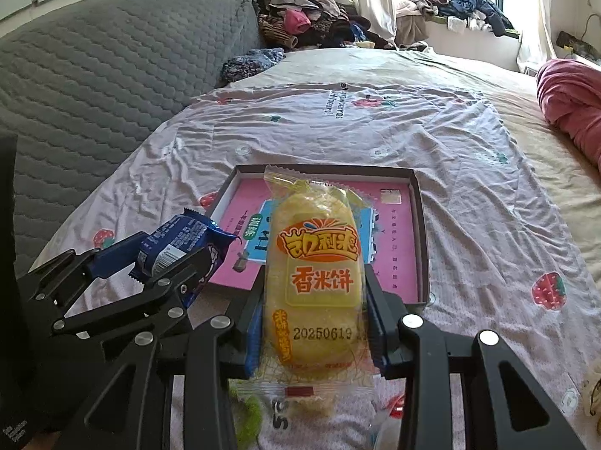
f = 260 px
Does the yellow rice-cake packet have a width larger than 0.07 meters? no
